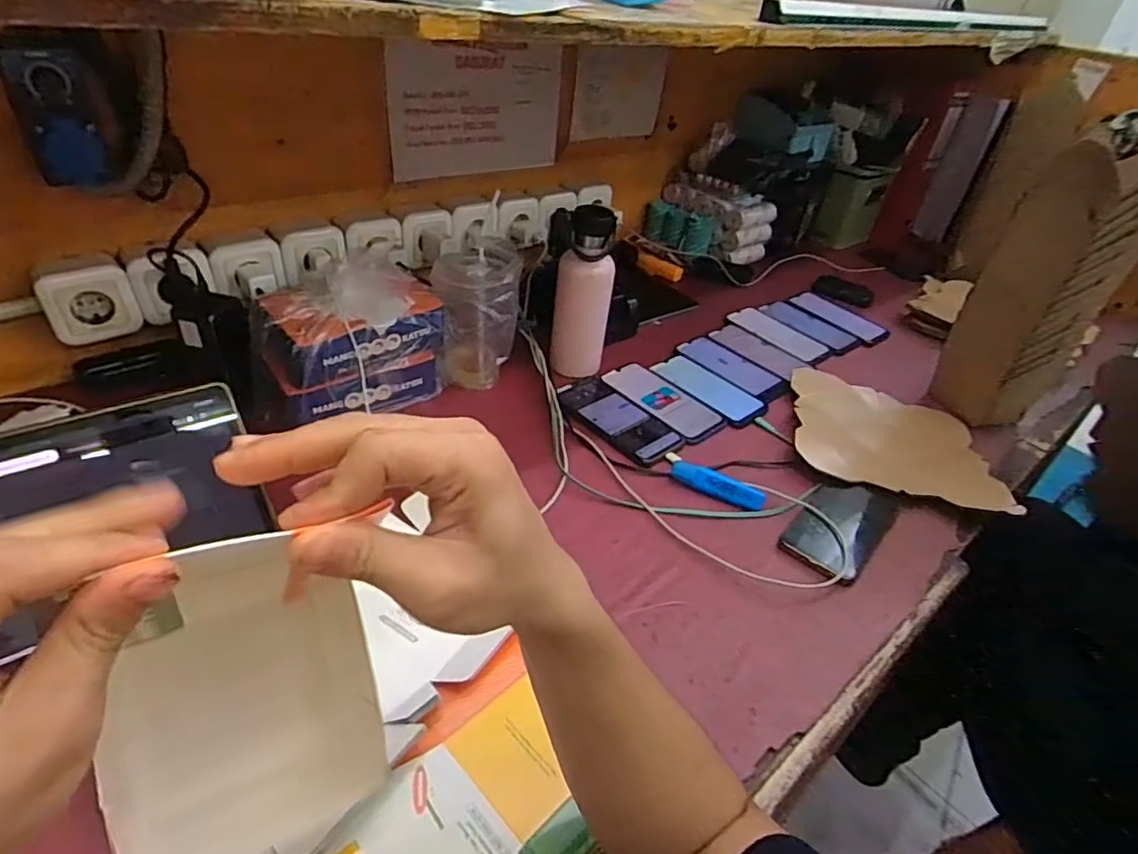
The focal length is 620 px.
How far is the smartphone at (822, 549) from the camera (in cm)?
64.6
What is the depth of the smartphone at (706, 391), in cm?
85.0
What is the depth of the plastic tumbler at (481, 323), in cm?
76.6
